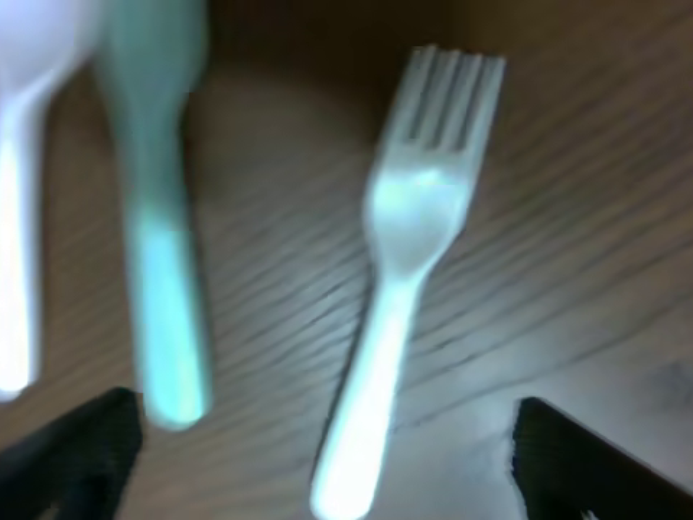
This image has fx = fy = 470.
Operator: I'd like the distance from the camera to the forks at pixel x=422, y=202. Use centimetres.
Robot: 12.9 centimetres
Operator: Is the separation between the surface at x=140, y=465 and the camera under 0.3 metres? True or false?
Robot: true
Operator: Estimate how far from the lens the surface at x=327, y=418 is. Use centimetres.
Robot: 16.0 centimetres
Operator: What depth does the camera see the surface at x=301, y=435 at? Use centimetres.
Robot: 16.3 centimetres
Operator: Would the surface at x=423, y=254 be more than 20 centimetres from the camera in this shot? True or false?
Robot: false
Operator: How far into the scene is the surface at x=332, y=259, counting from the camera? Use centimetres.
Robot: 13.7 centimetres
